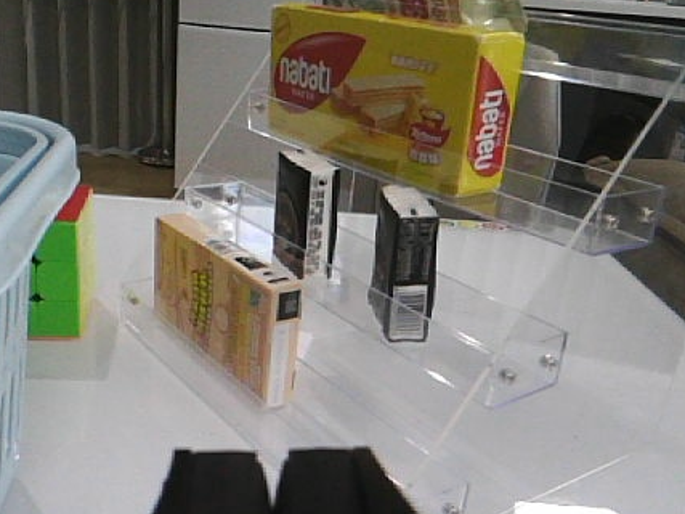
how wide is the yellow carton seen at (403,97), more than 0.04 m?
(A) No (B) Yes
(B) Yes
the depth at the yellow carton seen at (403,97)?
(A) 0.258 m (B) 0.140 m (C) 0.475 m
(C) 0.475 m
